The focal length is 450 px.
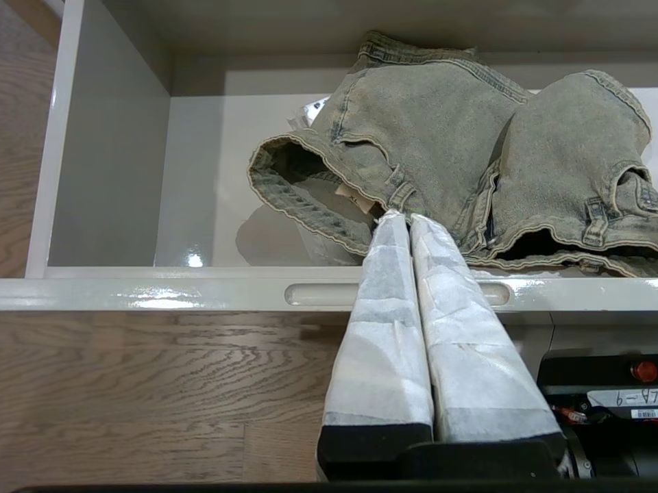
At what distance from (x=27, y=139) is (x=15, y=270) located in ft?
0.938

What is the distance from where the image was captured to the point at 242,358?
0.842m

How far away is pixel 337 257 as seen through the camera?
0.329 m

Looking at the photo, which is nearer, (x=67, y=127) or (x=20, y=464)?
(x=67, y=127)

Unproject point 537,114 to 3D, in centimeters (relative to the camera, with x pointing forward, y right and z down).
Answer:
(39.3, 19.1, -12.2)

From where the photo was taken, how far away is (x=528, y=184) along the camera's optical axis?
348 millimetres

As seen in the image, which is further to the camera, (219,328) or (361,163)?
(219,328)

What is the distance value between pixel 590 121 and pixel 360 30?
25.2 centimetres

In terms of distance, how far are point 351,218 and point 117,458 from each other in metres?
0.738

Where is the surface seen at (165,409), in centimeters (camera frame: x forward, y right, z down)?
(83.8, -29.8, 30.1)

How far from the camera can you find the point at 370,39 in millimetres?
472

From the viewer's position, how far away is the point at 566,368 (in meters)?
0.550

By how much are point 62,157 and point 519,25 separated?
441mm

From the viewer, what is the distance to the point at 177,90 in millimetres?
520

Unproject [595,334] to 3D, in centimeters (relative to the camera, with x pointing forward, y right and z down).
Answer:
(55.4, 35.1, 11.6)

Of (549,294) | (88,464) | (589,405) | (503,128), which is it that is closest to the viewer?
(549,294)

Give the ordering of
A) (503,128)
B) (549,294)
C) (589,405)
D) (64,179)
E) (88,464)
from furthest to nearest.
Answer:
(88,464), (589,405), (503,128), (64,179), (549,294)

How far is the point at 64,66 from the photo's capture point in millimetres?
364

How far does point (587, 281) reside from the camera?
26.3cm

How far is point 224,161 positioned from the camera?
1.635 feet

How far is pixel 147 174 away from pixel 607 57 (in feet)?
1.700

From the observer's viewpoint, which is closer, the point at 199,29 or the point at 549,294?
the point at 549,294

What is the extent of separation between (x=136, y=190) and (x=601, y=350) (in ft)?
1.916
